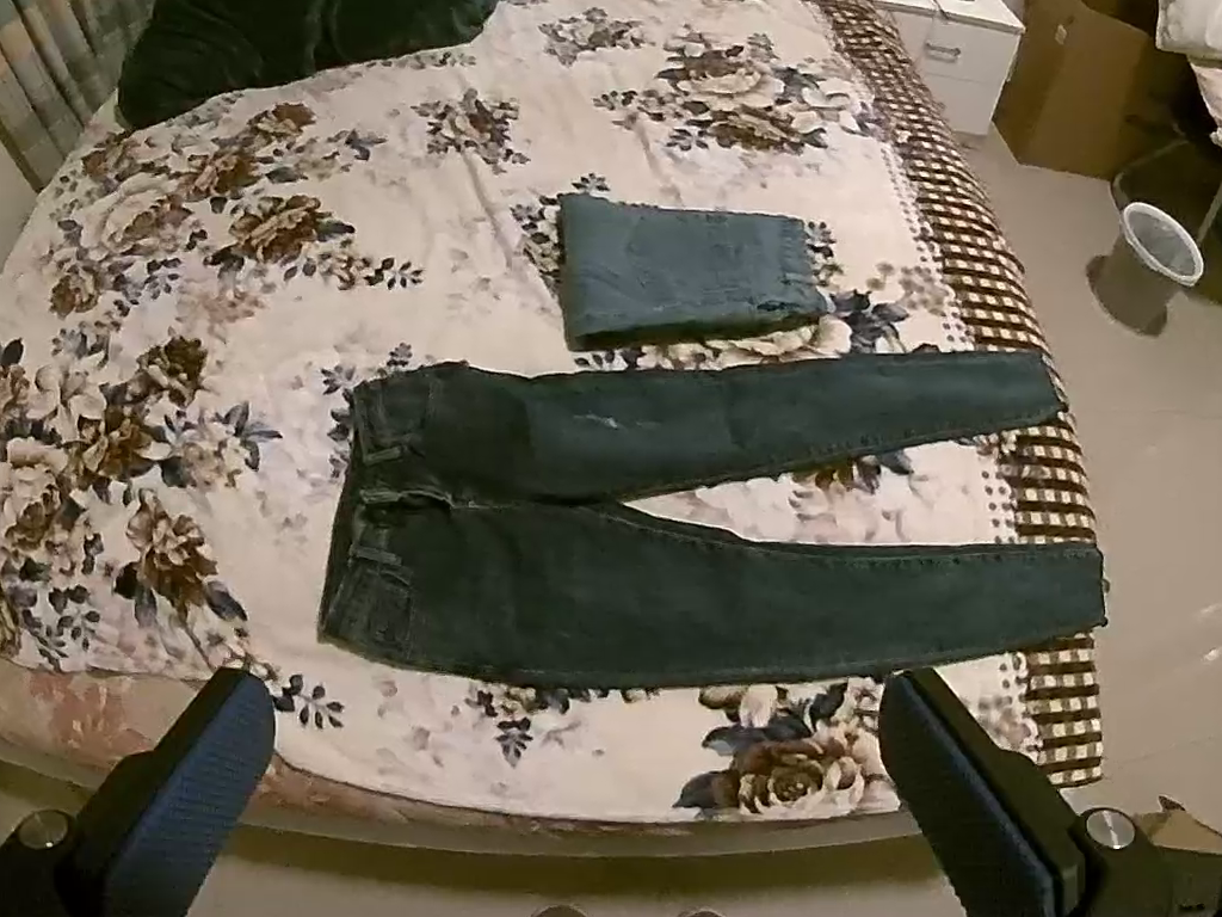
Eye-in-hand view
Operator: how long is the thing, the dark teal garment at x=645, y=274
[A] 25.2 in
[B] 12.2 in
[C] 5.9 in
[D] 2.9 in
Robot: B
Operator: Would you say the dark teal garment at x=645, y=274 or the nightstand at x=963, y=42 is farther from the camera?
[A] the dark teal garment
[B] the nightstand
Robot: B
Operator: What depth does the camera see the pale flowered blanket at x=122, y=494 at?
[A] 57.9 in
[B] 16.5 in
[C] 108.4 in
[D] 30.9 in
Robot: D
Operator: how far is it the pale flowered blanket at x=122, y=494 to the nightstand at x=963, y=42
[A] 36.8 in
[B] 78.8 in
[C] 53.9 in
Robot: B
